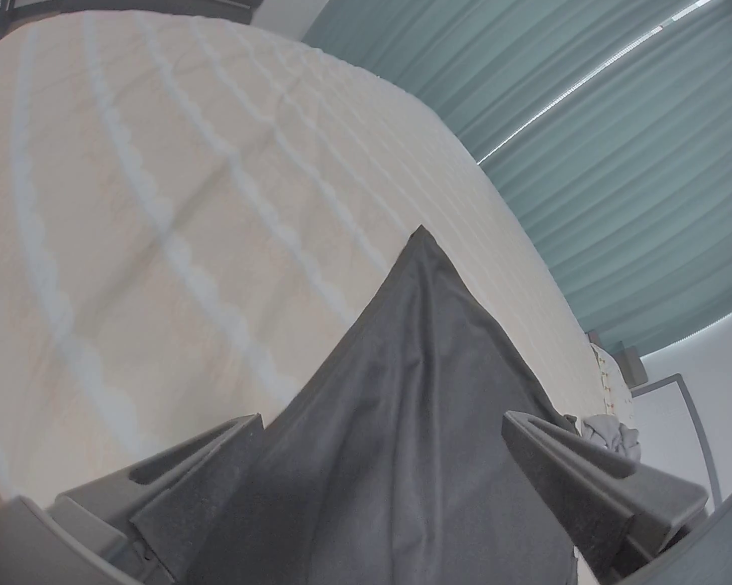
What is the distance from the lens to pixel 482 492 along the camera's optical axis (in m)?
0.190

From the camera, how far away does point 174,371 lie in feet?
0.364

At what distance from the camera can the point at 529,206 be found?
1.296 meters

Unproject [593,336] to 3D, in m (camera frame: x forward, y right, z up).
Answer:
(1.355, 1.511, -0.301)

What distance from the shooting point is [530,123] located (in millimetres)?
1093

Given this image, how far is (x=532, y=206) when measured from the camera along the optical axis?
1.287m

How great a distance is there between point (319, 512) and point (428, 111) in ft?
4.300

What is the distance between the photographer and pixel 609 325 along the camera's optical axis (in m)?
1.280

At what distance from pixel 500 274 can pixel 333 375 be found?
0.447m

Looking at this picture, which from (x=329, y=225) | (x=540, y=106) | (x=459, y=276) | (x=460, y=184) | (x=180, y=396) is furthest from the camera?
(x=540, y=106)

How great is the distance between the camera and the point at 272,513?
0.102m

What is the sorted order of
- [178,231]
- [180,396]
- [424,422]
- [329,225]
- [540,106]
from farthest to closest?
1. [540,106]
2. [329,225]
3. [424,422]
4. [178,231]
5. [180,396]

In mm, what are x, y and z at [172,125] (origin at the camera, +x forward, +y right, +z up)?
(162, -161, 136)

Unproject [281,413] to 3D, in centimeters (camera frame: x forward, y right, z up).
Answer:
(13.6, -4.8, -6.8)

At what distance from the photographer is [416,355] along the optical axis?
216mm

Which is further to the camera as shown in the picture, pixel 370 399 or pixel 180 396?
pixel 370 399

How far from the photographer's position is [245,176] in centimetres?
19.2

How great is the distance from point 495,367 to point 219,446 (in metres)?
0.311

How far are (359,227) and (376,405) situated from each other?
0.168 metres

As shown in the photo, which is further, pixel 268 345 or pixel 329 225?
pixel 329 225

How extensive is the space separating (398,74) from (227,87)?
163.4 centimetres

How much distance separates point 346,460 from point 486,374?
0.202 m
